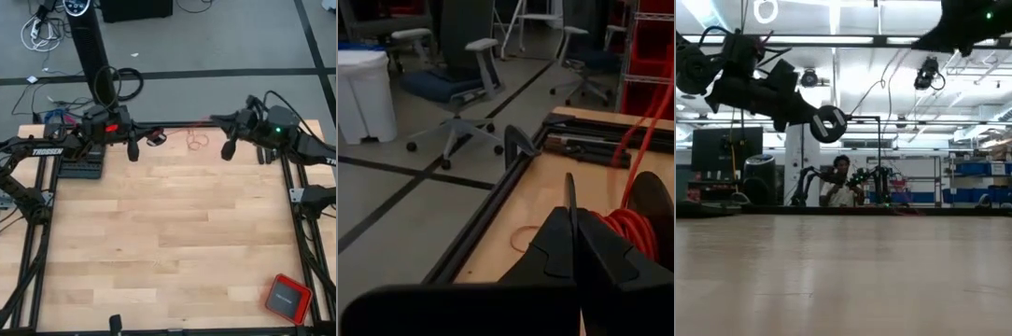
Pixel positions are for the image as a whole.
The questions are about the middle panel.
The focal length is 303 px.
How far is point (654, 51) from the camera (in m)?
1.791
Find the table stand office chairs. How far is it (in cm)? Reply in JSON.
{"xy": [458, 79], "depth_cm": 190.5}
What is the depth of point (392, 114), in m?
2.237
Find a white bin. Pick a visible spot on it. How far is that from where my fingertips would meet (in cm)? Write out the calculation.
Where the fingertips would meet: at (577, 223), depth ≈ 11.0 cm
White bin: at (359, 89), depth ≈ 200.5 cm
Ahead = object depth − fingertip depth = 200.5 − 11.0 = 189.5 cm
Right of the fingertips ≈ -128.4 cm
Down from the fingertips ≈ -56.6 cm
Total distance = √(ahead² + right² + down²) = √(189.5² + (-128.4)² + (-56.6)²) = 235.8 cm
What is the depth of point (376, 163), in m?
1.983
